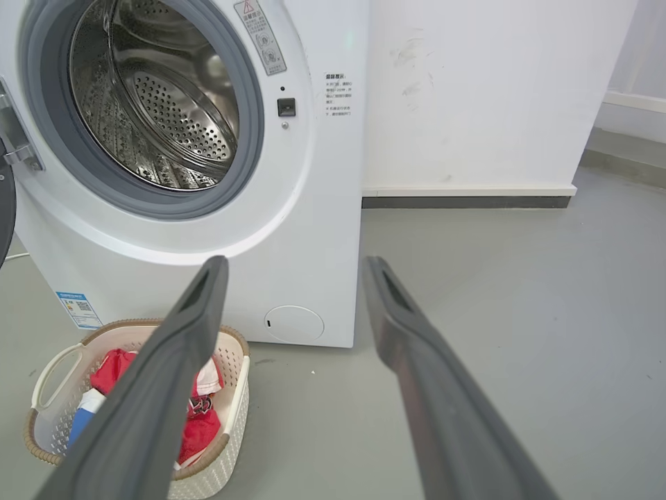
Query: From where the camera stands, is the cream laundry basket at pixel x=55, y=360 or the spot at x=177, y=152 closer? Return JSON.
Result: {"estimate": "cream laundry basket at pixel x=55, y=360"}
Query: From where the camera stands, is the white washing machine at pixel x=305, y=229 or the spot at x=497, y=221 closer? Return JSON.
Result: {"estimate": "white washing machine at pixel x=305, y=229"}
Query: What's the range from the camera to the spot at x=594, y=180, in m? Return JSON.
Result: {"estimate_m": 1.307}
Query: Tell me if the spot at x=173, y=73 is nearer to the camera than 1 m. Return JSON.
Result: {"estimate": true}
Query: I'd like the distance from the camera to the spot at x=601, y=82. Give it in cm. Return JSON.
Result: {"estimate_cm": 95.8}
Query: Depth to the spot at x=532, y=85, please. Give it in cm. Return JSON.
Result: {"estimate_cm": 95.8}
